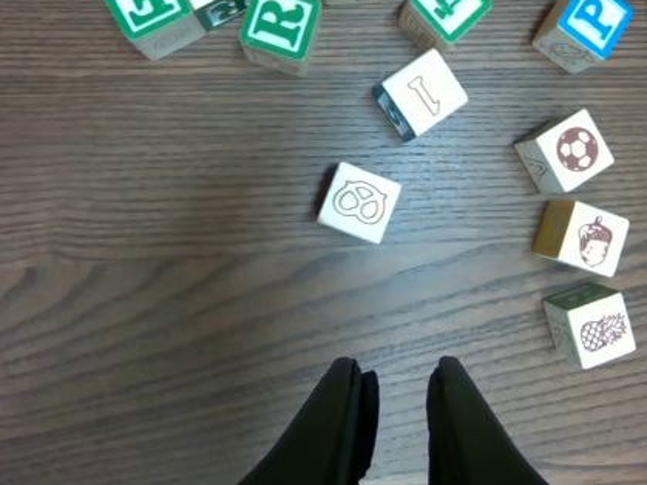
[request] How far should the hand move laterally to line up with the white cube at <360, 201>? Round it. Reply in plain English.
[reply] From here, 1 centimeter left.
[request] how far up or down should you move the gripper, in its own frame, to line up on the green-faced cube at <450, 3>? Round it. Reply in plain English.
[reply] You'd move 6 centimeters up.
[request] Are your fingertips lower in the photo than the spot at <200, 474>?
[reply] Nope.
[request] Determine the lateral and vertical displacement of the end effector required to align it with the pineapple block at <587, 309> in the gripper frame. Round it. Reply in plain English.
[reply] Shift 10 centimeters right and 8 centimeters down.
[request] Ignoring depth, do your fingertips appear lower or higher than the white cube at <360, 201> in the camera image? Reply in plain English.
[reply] In the camera image, the fingertips appear lower than the white cube at <360, 201>.
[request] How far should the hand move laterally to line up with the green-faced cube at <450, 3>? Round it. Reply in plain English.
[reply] From here, 3 centimeters right.
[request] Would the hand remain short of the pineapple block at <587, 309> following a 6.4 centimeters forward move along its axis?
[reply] Yep.
